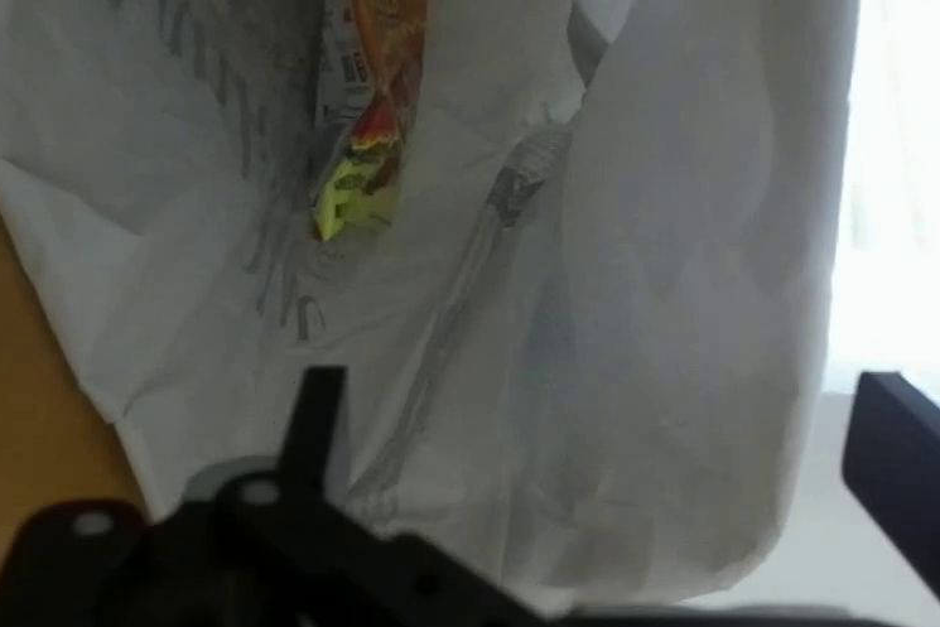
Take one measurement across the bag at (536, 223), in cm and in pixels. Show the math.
True size ≈ 23.4 cm
Edge pixels: (6, 223), (835, 223)
Apparent size = 835 - 6 = 829 px
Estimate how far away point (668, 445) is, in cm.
29.2
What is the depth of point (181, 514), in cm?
11.8
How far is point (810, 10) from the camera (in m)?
0.261
